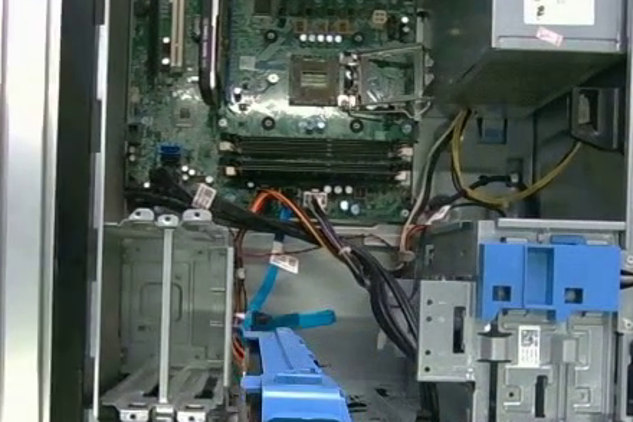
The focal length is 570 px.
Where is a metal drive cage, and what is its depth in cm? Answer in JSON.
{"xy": [451, 362], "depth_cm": 34.1}
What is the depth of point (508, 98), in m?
0.44
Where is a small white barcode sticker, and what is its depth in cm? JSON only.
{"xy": [528, 340], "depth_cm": 33.9}
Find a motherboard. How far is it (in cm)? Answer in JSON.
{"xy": [285, 52], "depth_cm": 48.6}
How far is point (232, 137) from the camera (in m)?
0.47
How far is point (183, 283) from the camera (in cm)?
50.1
